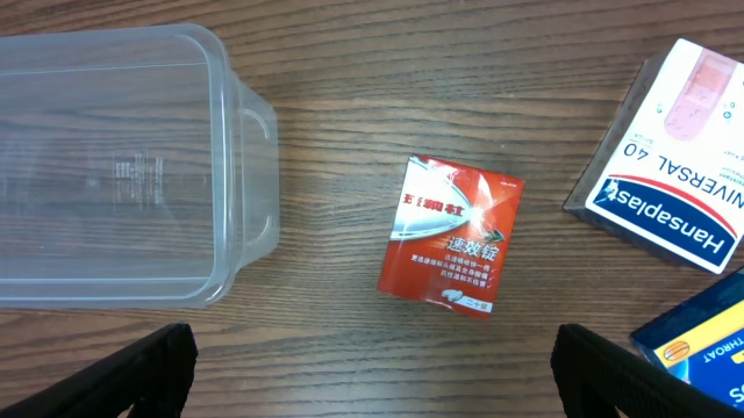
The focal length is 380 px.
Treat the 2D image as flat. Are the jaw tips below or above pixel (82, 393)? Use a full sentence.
In the 2D image, the jaw tips are above pixel (82, 393).
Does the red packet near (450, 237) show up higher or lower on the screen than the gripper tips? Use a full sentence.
The red packet near (450, 237) is higher in the picture.
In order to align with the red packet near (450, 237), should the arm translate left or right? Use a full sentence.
Aligning the TCP with the red packet near (450, 237) requires a shift to the right.
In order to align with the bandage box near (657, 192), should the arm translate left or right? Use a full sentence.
Aligning the TCP with the bandage box near (657, 192) requires a shift to the right.
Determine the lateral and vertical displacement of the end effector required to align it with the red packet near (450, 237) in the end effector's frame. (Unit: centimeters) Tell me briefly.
Move 4.8 centimeters right and 3.9 centimeters down.
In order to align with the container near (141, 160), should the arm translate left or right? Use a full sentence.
Aligning the TCP with the container near (141, 160) requires a shift to the left.
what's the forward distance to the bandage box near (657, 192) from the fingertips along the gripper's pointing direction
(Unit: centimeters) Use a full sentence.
Along the gripper's pointing direction, the bandage box near (657, 192) lies ahead of the fingertips by 12.0 centimeters.
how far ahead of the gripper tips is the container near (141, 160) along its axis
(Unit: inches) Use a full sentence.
The container near (141, 160) lies ahead of the gripper tips, along the gripper axis, by 8.0 inches.
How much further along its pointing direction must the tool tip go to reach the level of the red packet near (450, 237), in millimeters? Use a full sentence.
The forward offset of the red packet near (450, 237) from the gripper's fingertips along the gripper's pointing direction is 127 millimeters.
